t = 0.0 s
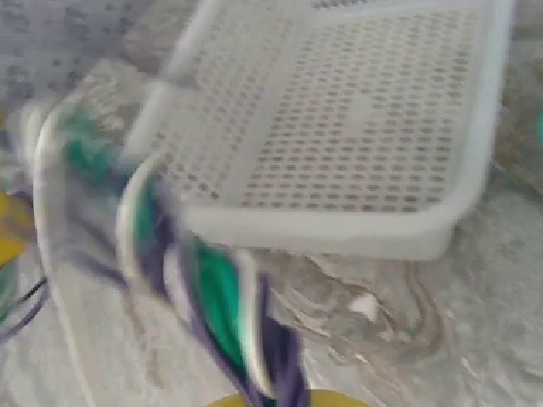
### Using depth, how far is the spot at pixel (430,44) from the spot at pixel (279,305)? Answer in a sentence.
I'd say 27.2 cm.

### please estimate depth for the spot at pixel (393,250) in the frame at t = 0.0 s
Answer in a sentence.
It's about 38.3 cm away.

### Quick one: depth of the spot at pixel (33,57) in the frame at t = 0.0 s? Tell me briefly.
75.2 cm from the camera.

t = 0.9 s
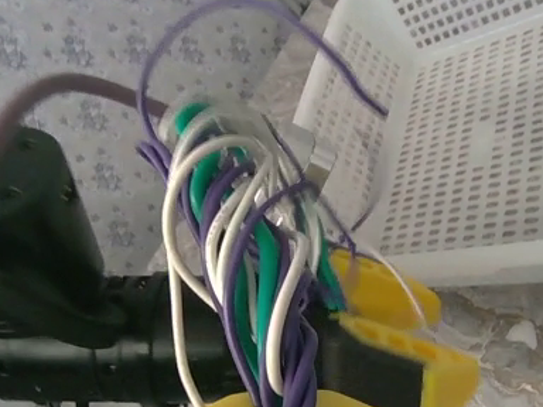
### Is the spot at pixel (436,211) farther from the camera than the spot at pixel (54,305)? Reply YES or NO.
YES

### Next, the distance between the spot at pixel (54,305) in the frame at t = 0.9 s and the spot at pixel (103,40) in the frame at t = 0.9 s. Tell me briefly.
About 64.6 cm apart.

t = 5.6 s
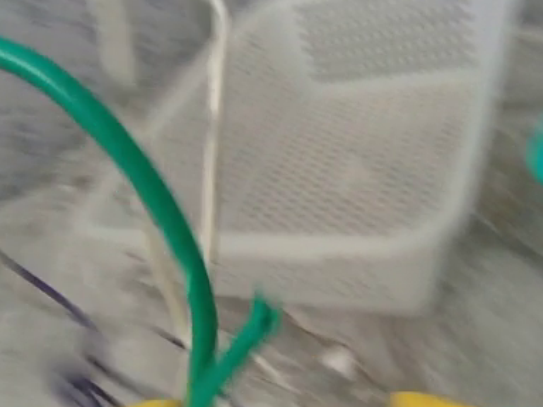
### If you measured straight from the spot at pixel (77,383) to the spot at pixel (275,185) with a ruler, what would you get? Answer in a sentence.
They're about 22.8 cm apart.

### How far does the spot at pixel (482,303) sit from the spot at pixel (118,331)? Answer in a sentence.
My estimate is 27.4 cm.

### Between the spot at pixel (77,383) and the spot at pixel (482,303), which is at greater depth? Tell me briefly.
the spot at pixel (77,383)

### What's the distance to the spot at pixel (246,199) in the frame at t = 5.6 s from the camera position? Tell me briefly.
Close to 49.4 cm.

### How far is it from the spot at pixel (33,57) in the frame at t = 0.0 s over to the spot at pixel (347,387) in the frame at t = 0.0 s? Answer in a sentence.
The distance is about 63.1 cm.

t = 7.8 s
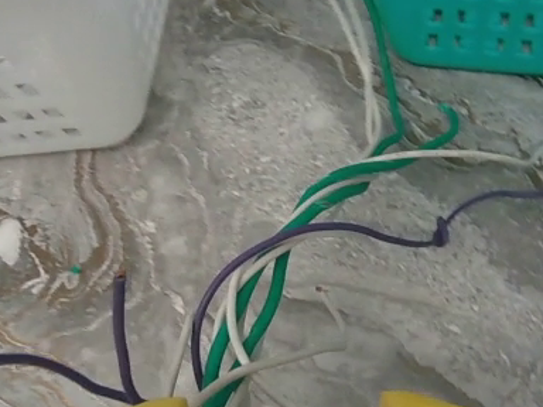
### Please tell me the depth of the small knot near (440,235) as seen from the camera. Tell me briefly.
Roughly 17.5 cm.

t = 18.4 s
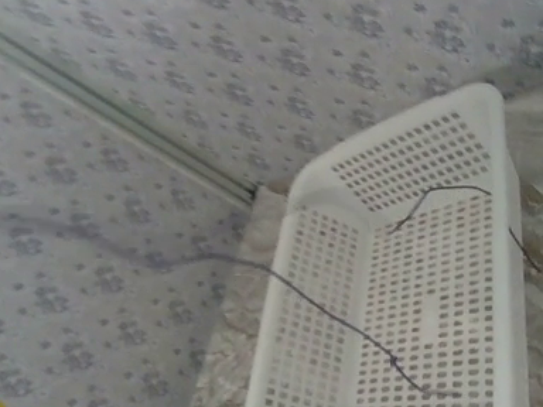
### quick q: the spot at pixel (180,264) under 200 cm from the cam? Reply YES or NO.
YES

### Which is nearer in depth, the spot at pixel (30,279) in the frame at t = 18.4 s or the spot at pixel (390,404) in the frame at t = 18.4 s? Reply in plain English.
the spot at pixel (390,404) in the frame at t = 18.4 s

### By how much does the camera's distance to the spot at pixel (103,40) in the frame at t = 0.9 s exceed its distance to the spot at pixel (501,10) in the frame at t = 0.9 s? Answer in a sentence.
It's 23.4 cm farther away.

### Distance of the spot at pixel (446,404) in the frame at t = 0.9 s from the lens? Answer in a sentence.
The spot at pixel (446,404) in the frame at t = 0.9 s sits about 19.4 cm away.

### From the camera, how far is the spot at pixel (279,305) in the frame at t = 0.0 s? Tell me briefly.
Close to 40.9 cm.

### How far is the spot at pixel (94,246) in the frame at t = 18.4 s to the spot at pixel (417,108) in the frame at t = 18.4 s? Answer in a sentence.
My estimate is 51.2 cm.

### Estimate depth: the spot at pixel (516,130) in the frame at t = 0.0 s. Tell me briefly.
Close to 41.3 cm.

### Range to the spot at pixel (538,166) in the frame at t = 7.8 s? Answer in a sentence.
It's 18.4 cm away.

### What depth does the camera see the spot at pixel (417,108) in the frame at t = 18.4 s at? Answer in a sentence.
The camera is 53.7 cm from the spot at pixel (417,108) in the frame at t = 18.4 s.

